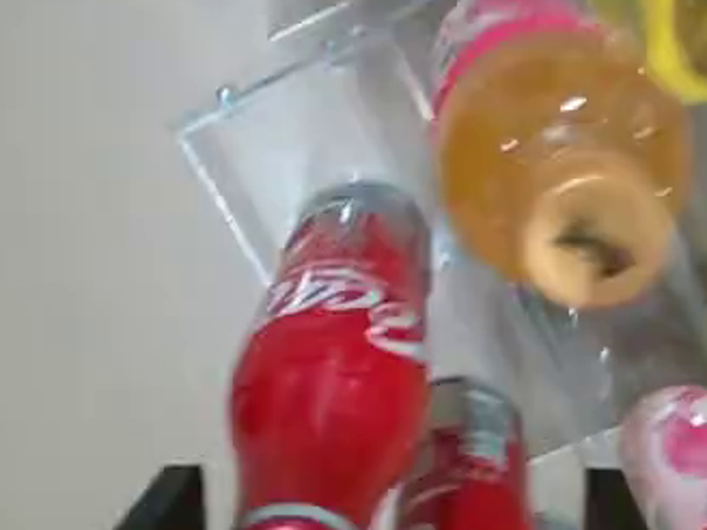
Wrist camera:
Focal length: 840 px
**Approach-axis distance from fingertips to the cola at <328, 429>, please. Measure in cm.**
about 2.8 centimetres

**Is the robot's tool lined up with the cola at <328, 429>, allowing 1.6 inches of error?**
yes

